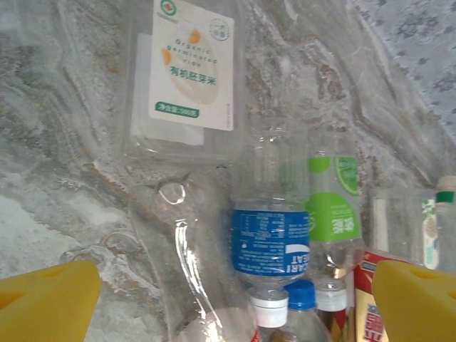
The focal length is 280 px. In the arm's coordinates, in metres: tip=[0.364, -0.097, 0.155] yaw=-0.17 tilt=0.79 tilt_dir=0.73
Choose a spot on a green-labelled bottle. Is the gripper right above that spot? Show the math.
Green-labelled bottle: pixel (333, 206)
Going straight down, the gripper lands at: (137, 241)
Offset right in the image ~ 0.147 m
Offset up in the image ~ 0.026 m
Image right, in the arm's axes = (cos(yaw), sin(yaw)) = (cos(-0.17), sin(-0.17)) = (0.986, -0.169)
Image up, in the arm's axes = (-sin(yaw), cos(yaw)) = (0.169, 0.986)
Move = offset right * image right + offset up * image up = 0.147 * (0.986, -0.169) + 0.026 * (0.169, 0.986) = (0.149, 0.001) m
Target = tip + move = (0.364, -0.097) + (0.149, 0.001) = (0.513, -0.096) m
Distance to move = sqrt(0.149**2 + 0.001**2) = 0.149 m
Lined up (within 0.02 m)? 0.149 >= 0.02, so no
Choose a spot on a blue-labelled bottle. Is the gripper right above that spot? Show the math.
Blue-labelled bottle: pixel (271, 242)
Going straight down, the gripper lands at: (137, 241)
Offset right in the image ~ 0.078 m
Offset up in the image ~ 0.000 m
Image right, in the arm's axes = (cos(yaw), sin(yaw)) = (cos(-0.17), sin(-0.17)) = (0.986, -0.169)
Image up, in the arm's axes = (-sin(yaw), cos(yaw)) = (0.169, 0.986)
Move = offset right * image right + offset up * image up = 0.078 * (0.986, -0.169) + 0.000 * (0.169, 0.986) = (0.077, -0.013) m
Target = tip + move = (0.364, -0.097) + (0.077, -0.013) = (0.441, -0.110) m
Distance to move = sqrt(0.077**2 + (-0.013)**2) = 0.078 m
Lined up (within 0.02 m)? 0.078 >= 0.02, so no
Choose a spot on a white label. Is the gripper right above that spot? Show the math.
White label: pixel (191, 67)
Going straight down, the gripper lands at: (137, 241)
Offset right in the image ~ 0.016 m
Offset up in the image ~ 0.117 m
Image right, in the arm's axes = (cos(yaw), sin(yaw)) = (cos(-0.17), sin(-0.17)) = (0.986, -0.169)
Image up, in the arm's axes = (-sin(yaw), cos(yaw)) = (0.169, 0.986)
Move = offset right * image right + offset up * image up = 0.016 * (0.986, -0.169) + 0.117 * (0.169, 0.986) = (0.036, 0.113) m
Target = tip + move = (0.364, -0.097) + (0.036, 0.113) = (0.400, 0.016) m
Distance to move = sqrt(0.036**2 + 0.113**2) = 0.119 m
Lined up (within 0.02 m)? 0.119 >= 0.02, so no
